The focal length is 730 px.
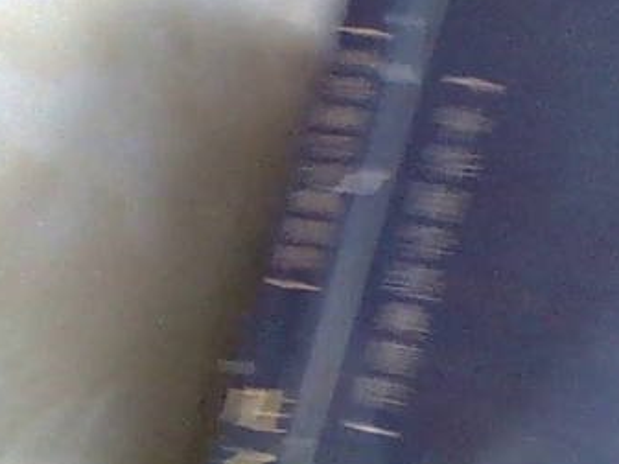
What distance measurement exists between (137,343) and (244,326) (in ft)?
0.090

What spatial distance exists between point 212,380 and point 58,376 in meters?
0.034

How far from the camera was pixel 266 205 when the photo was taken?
13.9 cm

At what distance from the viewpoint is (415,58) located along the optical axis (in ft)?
0.324

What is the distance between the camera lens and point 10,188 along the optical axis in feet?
0.307

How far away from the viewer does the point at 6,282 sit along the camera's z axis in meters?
0.094

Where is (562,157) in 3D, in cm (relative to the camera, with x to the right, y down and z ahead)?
(3.4, -1.0, 9.5)

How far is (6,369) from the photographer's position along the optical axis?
9.6 centimetres

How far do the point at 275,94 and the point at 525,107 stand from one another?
0.054 metres

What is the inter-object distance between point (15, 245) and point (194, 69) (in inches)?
1.59

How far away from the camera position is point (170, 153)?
11.6 cm

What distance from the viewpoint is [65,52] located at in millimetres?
98

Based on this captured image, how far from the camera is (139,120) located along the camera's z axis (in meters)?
0.110

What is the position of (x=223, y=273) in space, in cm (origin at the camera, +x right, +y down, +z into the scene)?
(-1.5, 0.8, 13.1)

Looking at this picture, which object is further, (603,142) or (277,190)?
(277,190)

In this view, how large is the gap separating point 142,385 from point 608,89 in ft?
0.270

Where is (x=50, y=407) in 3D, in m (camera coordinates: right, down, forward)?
(-0.035, 0.024, 0.102)

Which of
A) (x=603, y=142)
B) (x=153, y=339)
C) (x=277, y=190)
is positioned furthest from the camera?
(x=277, y=190)

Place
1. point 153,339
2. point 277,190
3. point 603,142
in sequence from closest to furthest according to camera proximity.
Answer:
point 603,142 → point 153,339 → point 277,190

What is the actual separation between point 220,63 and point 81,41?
0.028 m

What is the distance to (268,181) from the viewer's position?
13.8cm

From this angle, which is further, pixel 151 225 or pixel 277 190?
pixel 277 190
